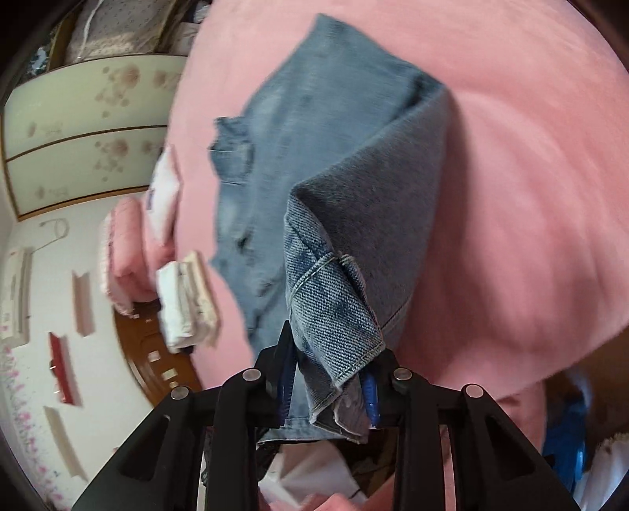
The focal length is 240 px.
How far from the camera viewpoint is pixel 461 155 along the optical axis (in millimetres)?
228

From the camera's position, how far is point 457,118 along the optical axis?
0.217 meters

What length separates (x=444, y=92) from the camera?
0.704 ft

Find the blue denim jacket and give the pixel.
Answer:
(315, 129)

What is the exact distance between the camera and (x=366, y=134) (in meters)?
0.313
